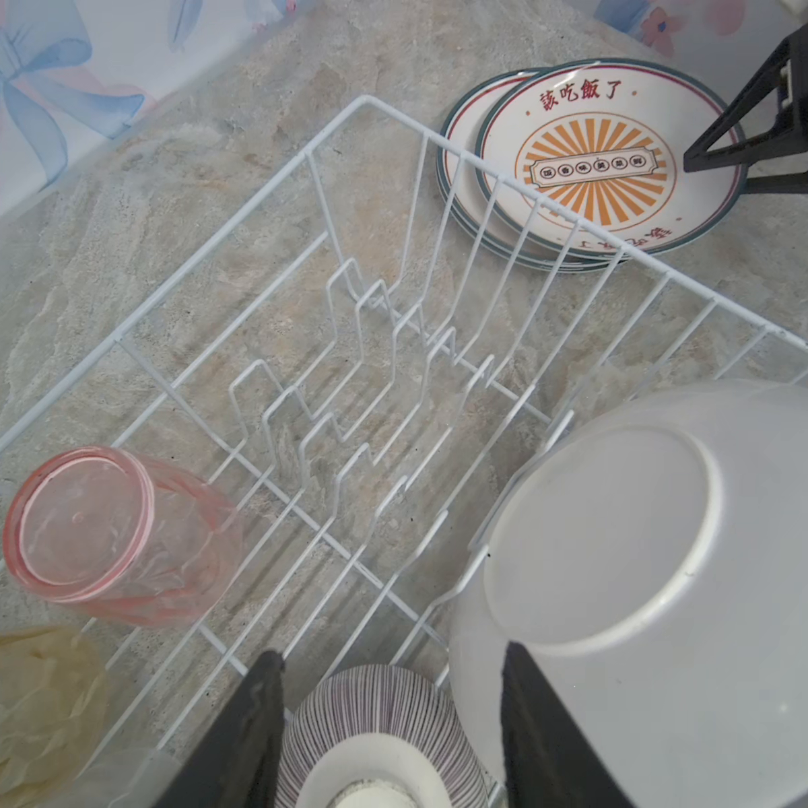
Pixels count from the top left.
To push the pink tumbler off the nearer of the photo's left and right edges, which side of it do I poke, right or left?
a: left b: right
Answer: b
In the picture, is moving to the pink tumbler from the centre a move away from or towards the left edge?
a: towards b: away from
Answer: a
